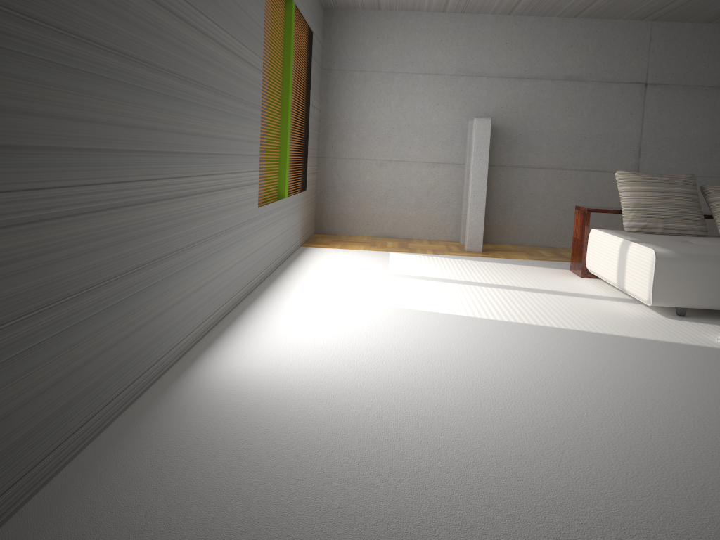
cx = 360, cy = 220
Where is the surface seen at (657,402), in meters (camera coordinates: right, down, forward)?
(1.44, 0.89, 3.02)

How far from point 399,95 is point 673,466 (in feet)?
22.5

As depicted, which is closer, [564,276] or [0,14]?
[0,14]

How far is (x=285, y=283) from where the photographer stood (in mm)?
5337

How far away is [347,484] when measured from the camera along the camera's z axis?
2.12 m

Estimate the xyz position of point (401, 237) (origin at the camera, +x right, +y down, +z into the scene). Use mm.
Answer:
(586, 243, 8852)

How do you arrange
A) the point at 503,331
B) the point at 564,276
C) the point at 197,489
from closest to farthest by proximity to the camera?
the point at 197,489, the point at 503,331, the point at 564,276

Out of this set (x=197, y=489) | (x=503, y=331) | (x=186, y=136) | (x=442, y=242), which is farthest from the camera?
(x=442, y=242)

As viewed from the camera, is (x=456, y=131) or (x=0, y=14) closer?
(x=0, y=14)

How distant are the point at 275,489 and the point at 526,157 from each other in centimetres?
730

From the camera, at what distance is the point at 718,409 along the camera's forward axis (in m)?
2.97

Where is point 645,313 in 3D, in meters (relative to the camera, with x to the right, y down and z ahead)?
(2.26, 0.74, 4.92)

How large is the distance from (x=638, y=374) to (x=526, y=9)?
234 inches

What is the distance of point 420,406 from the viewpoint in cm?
283

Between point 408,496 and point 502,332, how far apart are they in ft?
7.32

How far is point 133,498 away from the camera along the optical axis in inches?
77.3

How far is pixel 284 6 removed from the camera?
6.06m

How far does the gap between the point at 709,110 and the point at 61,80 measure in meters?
8.70

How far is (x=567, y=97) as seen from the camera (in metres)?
8.54

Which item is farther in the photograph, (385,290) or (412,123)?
(412,123)

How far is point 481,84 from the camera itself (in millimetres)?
8585

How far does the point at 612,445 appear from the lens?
2522 millimetres

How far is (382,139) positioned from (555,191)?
2.53 metres
